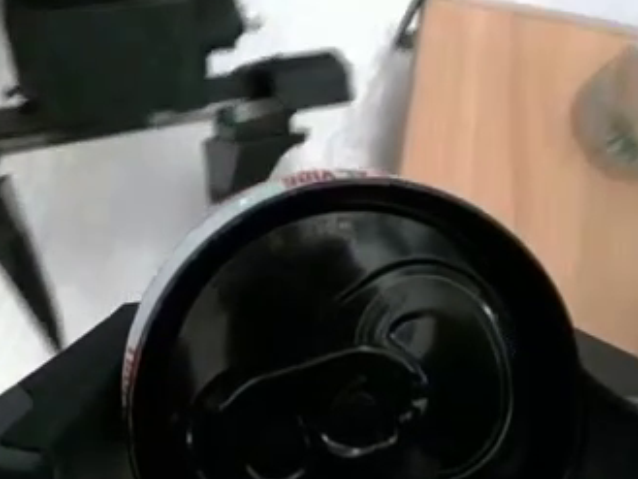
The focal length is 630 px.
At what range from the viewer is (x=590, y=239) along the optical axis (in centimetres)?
29.7

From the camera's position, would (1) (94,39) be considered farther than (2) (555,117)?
No

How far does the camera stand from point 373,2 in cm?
36.3

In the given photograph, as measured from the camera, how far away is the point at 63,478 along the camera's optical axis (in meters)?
0.06

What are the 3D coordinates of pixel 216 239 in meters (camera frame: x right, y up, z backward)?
(-0.013, 0.000, -0.080)

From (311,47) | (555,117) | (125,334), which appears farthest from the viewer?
(311,47)

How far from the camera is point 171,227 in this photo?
0.32 meters

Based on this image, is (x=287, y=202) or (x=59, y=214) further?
(x=59, y=214)

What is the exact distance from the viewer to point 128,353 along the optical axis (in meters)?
0.08

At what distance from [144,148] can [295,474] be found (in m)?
0.28

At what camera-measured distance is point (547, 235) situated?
295 mm

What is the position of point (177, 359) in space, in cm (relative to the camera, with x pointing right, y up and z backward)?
(-1.8, -1.5, -8.0)

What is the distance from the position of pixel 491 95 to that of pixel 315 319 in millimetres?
250

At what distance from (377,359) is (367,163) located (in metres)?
0.27

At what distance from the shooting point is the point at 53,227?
314 millimetres

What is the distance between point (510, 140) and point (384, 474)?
246mm

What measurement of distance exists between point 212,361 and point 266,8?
0.31 m

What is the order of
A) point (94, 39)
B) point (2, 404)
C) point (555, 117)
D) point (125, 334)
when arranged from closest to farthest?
1. point (2, 404)
2. point (125, 334)
3. point (94, 39)
4. point (555, 117)

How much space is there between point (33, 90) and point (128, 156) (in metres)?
0.15

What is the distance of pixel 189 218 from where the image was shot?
1.064 feet

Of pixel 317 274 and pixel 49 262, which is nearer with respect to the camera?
pixel 317 274

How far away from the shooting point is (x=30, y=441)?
0.193 feet

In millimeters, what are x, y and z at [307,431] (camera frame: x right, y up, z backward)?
(-2, -24, -81)
